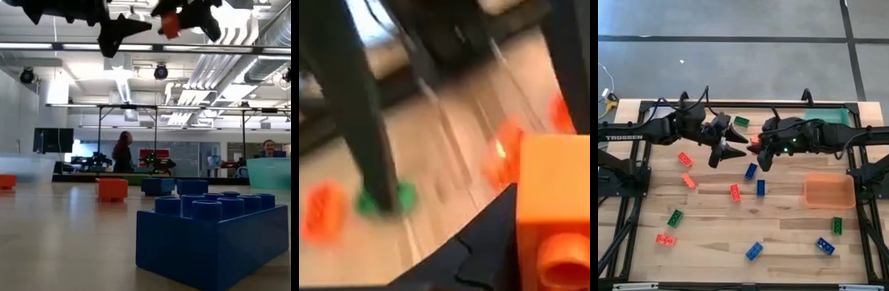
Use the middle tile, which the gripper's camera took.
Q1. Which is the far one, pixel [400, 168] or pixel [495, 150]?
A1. pixel [400, 168]

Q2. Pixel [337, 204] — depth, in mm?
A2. 554

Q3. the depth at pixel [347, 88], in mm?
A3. 128

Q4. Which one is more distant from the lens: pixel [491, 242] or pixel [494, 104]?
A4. pixel [494, 104]

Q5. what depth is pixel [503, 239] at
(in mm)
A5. 74

